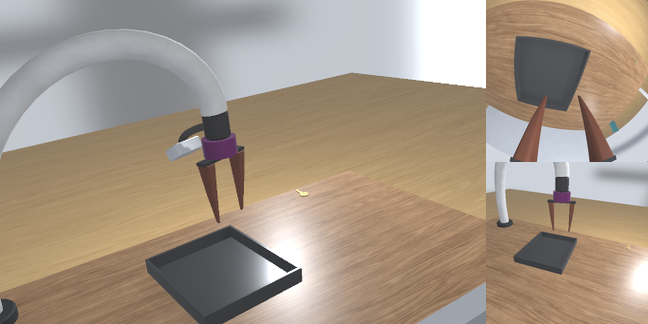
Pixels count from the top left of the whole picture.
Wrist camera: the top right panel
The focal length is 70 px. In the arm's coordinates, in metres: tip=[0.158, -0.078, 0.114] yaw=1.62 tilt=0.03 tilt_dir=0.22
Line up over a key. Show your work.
Key: pixel (636, 61)
Where the gripper would land: (561, 75)
Offset right in the picture ≈ 0.325 m
Offset up in the picture ≈ 0.073 m
Picture right, in the arm's axes = (cos(yaw), sin(yaw)) = (cos(1.62), sin(1.62)) = (-0.049, 0.999)
Picture up, in the arm's axes = (-sin(yaw), cos(yaw)) = (-0.999, -0.049)
Move = offset right × picture right + offset up × picture up = 0.325 × (-0.049, 0.999) + 0.073 × (-0.999, -0.049) = (-0.089, 0.321) m
New position = tip + move = (0.158, -0.078) + (-0.089, 0.321) = (0.069, 0.243) m
Distance to move = √((-0.089)² + 0.321²) = 0.333 m
Already lined up (within 0.02 m)? 0.333 ≥ 0.02, so no
